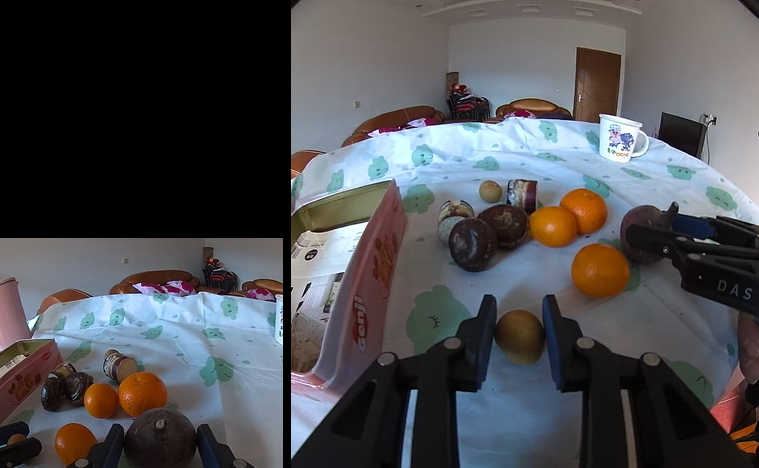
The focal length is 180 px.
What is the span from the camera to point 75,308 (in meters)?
0.523

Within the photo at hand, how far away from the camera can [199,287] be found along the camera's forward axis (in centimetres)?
346.9

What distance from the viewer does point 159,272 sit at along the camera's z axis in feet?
10.118

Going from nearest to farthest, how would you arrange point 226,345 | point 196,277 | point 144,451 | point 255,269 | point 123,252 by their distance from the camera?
point 144,451, point 226,345, point 123,252, point 255,269, point 196,277

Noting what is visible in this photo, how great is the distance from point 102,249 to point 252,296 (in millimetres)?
2725

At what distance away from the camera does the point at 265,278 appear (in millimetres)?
3153

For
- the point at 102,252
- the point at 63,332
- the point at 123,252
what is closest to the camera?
the point at 63,332

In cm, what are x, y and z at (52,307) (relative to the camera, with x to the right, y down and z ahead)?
(-29.8, -16.1, 54.3)

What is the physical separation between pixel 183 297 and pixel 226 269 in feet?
14.300

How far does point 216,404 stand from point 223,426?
0.028 m

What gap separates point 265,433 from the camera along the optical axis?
0.398 ft

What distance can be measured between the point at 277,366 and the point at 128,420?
0.754 feet

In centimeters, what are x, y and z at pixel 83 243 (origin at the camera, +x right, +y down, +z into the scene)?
(-89.1, -168.6, 226.3)

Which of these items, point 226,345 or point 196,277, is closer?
point 226,345

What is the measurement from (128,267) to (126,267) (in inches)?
1.92

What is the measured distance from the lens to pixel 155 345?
1.016 feet

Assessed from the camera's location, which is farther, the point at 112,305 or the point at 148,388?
the point at 112,305

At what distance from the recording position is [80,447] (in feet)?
0.362

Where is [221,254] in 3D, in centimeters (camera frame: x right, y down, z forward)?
(191.3, -258.0, 377.2)

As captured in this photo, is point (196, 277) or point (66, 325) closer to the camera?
point (66, 325)

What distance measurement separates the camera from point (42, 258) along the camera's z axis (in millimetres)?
1959

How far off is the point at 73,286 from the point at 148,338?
2.483 m

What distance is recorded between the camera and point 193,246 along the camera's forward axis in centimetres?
374.2
